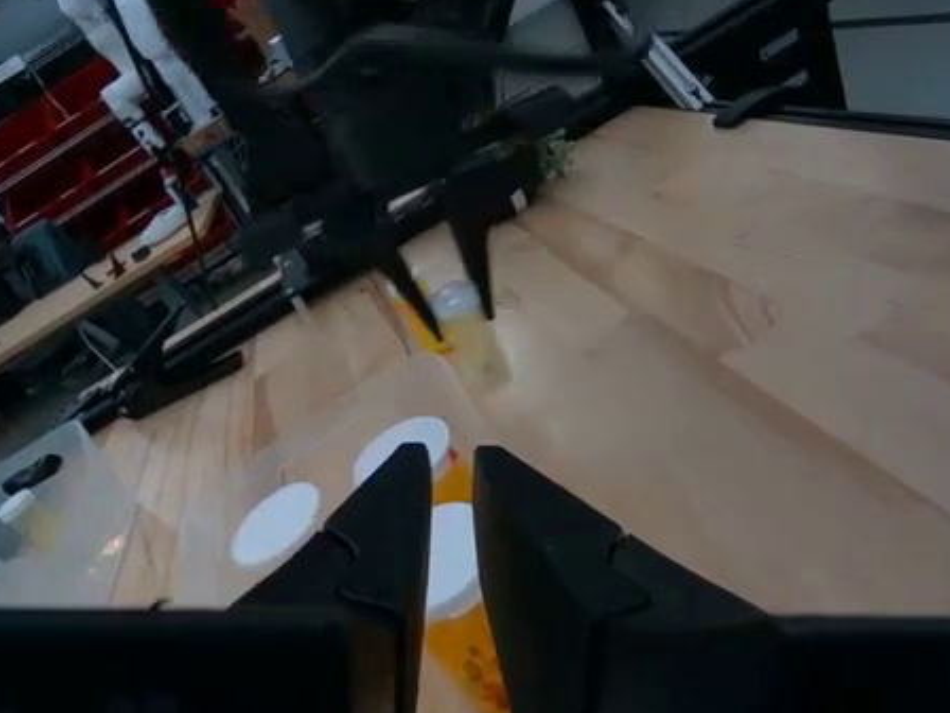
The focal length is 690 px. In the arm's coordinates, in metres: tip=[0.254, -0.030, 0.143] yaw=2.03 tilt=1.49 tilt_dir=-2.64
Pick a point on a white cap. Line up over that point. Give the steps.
White cap: pixel (278, 523)
Spot straight below the gripper: below the picture
Gap right in the picture ~ -0.113 m
Gap up in the picture ~ 0.144 m
Picture right, in the arm's axes = (cos(yaw), sin(yaw)) = (cos(2.03), sin(2.03)) = (-0.443, 0.896)
Picture up, in the arm's axes = (-sin(yaw), cos(yaw)) = (-0.896, -0.443)
Move = gap right * picture right + gap up * picture up = -0.113 * (-0.443, 0.896) + 0.144 * (-0.896, -0.443) = (-0.079, -0.165) m
Target = tip + move = (0.254, -0.030) + (-0.079, -0.165) = (0.175, -0.195) m
Length of the move = sqrt((-0.079)**2 + (-0.165)**2) = 0.183 m
Lined up before the move (within 0.02 m)? 0.183 >= 0.02, so no
